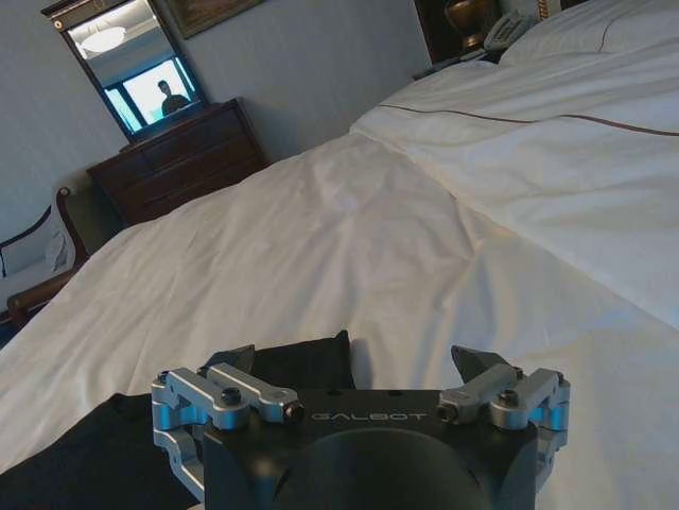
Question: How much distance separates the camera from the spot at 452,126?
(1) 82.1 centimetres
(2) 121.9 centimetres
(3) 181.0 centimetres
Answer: (1)

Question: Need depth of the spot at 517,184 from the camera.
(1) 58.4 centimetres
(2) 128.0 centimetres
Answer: (1)

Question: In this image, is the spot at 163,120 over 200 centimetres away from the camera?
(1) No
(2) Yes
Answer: (2)

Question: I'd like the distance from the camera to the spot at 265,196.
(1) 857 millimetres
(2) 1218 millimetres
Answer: (2)

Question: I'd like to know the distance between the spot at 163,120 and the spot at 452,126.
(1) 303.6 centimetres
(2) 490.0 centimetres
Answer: (1)

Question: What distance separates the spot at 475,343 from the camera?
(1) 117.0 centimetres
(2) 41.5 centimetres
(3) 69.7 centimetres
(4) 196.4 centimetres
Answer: (2)

